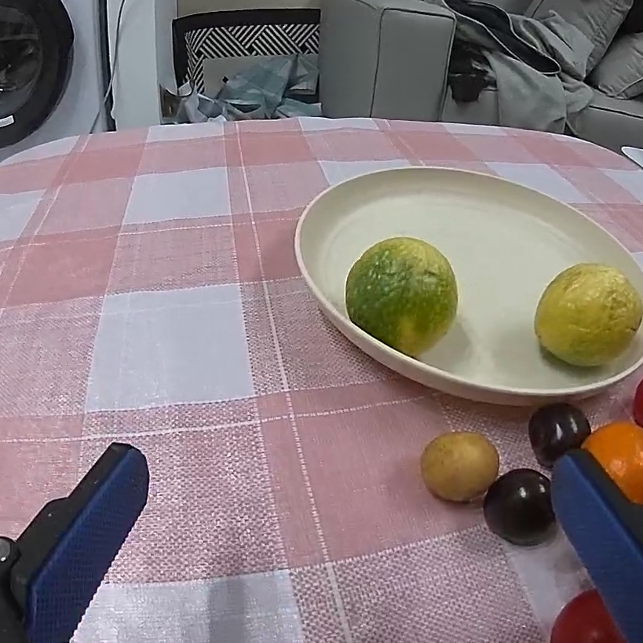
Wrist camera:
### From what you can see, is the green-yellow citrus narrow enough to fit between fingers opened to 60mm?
yes

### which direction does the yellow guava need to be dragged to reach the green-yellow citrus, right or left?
left

